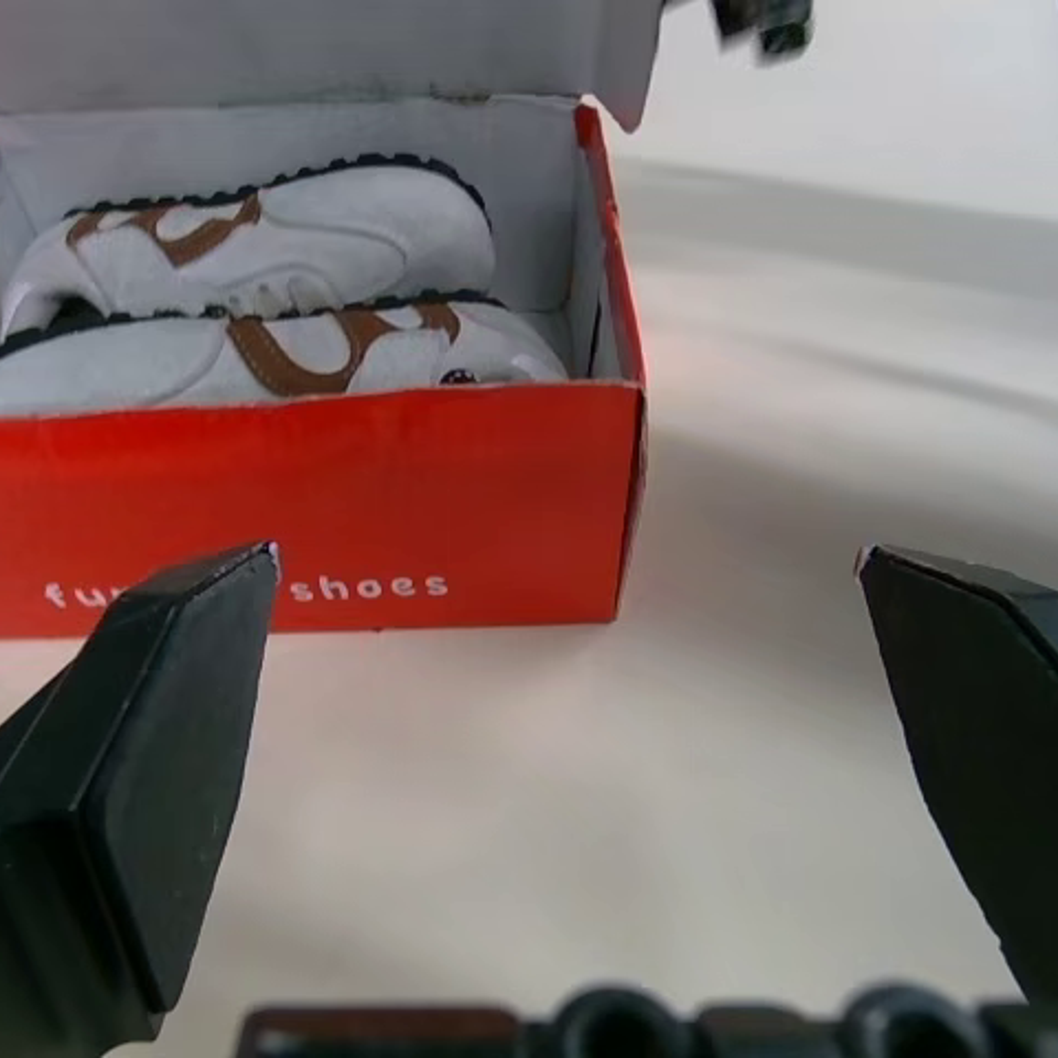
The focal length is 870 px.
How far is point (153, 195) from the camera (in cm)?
29.6
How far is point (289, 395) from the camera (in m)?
0.214
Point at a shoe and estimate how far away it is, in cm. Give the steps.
Pixel: (364, 230)
Opposite edges: (12, 278), (484, 216)
Span in the image = sqrt((484 - 12)**2 + (278 - 216)**2) = 476 px
Physical span ~ 14.9 cm
Distance from the camera = focal length * physical span / span in the image = 870 * 14.9 / 476 = 27.2 cm
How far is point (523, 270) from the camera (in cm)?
30.2
